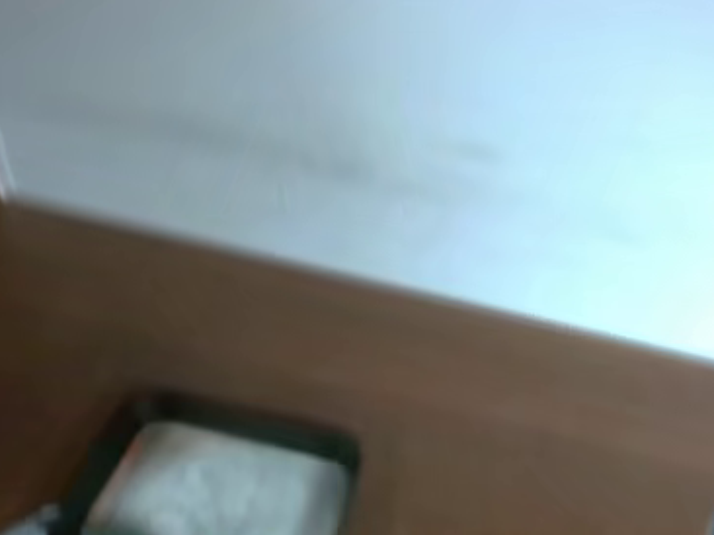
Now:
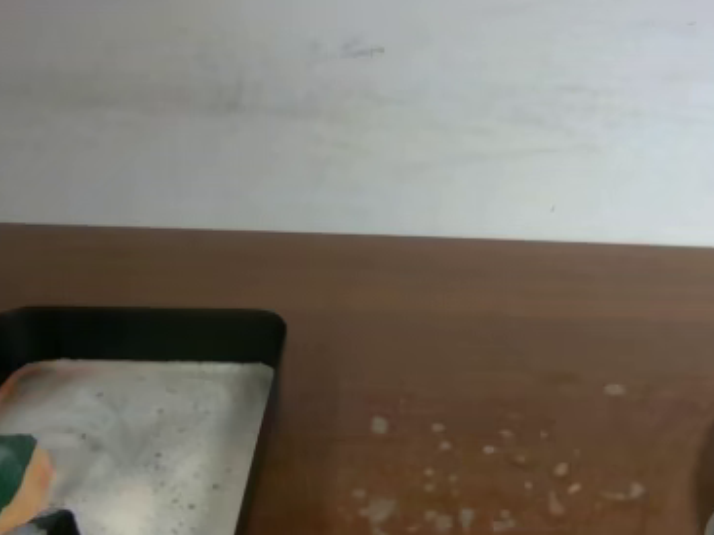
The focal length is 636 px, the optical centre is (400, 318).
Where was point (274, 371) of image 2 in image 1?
[346, 486]
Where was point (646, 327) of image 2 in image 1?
[681, 479]
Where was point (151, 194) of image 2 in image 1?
[265, 230]
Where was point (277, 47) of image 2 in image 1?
[400, 136]
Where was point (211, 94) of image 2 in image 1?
[332, 163]
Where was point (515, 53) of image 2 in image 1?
[627, 184]
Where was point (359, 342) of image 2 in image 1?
[422, 448]
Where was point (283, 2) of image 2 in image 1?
[413, 100]
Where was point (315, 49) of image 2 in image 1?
[434, 145]
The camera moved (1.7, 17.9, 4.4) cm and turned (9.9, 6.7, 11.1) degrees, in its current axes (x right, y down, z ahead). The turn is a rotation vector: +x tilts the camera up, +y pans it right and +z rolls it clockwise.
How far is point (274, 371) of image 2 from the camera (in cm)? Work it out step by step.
Match in image 1: (346, 486)
Lens distortion: small
Corrected for the turn = (346, 486) rotated by (-9.9, -6.7, -11.1) degrees = (312, 629)
Disparity in y = 629 − 371 = 258 px
Pixels from centre = 629 − 318 = 311 px
Depth = (focal length × move down − pixels from centre × move ahead) / disparity = (636 × 17.9 − 311 × 4.4) / 258 = (11384.4 − 1368.4) / 258 = 10016 / 258 = 38.8 cm
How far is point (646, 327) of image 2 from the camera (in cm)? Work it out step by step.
Match in image 1: (681, 479)
Lens distortion: small
Corrected for the turn = (681, 479) rotated by (-9.9, -6.7, -11.1) degrees = (644, 539)
Disparity in y = 539 − 327 = 212 px
Pixels from centre = 539 − 318 = 221 px
Depth = (focal length × move down − pixels from centre × move ahead) / disparity = (636 × 17.9 − 221 × 4.4) / 212 = (11384.4 − 972.4) / 212 = 10412 / 212 = 49.1 cm
